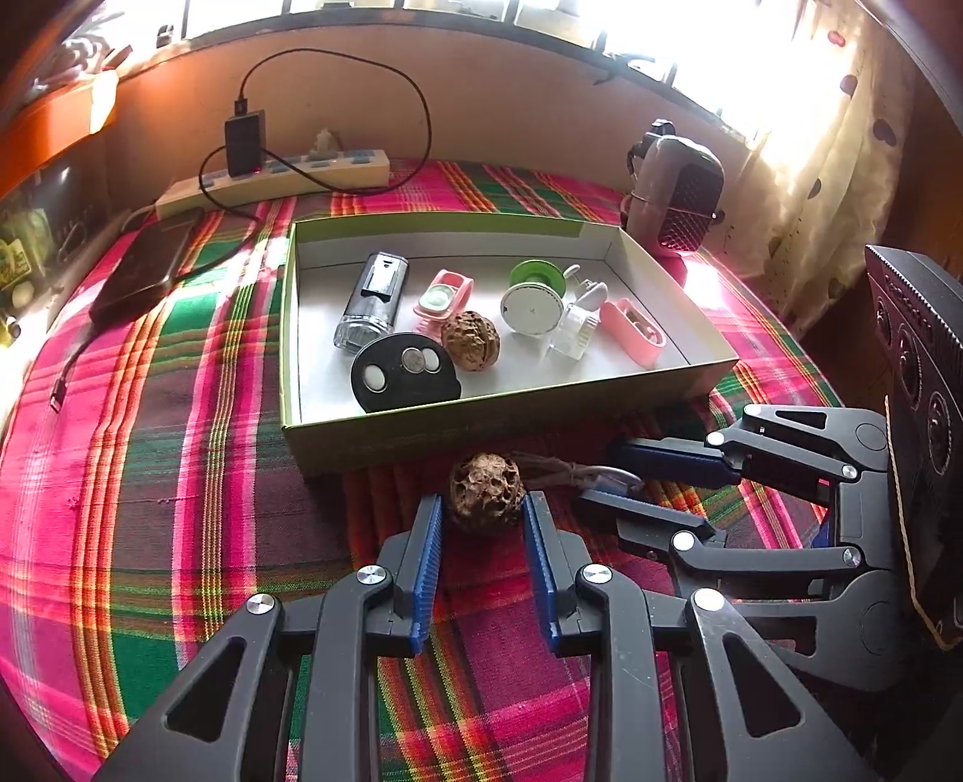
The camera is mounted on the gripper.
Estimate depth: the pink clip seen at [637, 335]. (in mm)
202 millimeters.
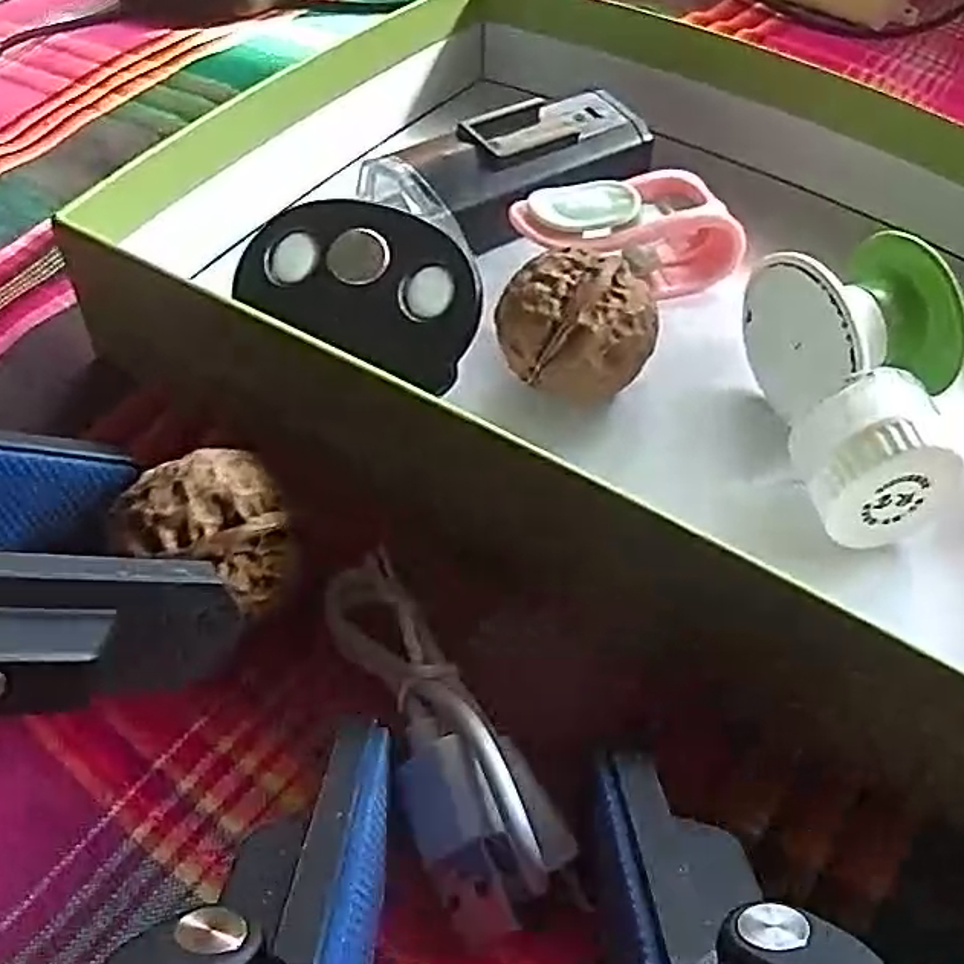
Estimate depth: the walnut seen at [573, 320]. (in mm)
157 millimeters.
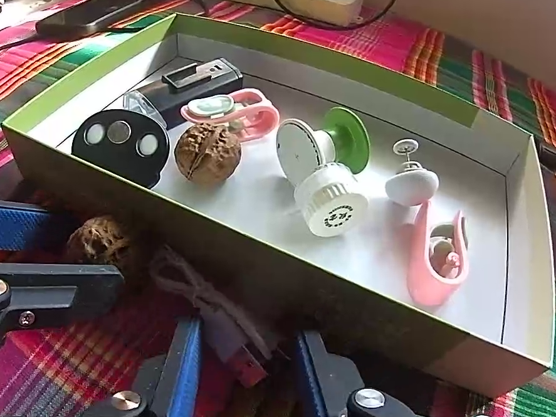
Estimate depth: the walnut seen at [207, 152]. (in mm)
160 millimeters.
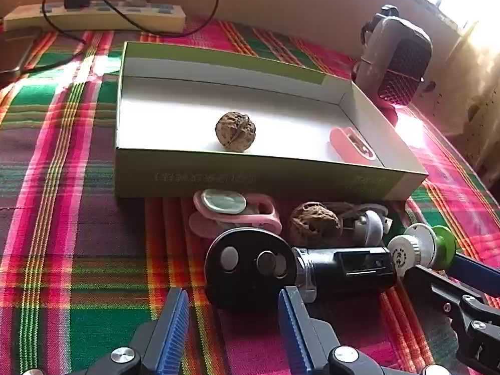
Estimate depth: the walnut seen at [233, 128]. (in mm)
196 millimeters.
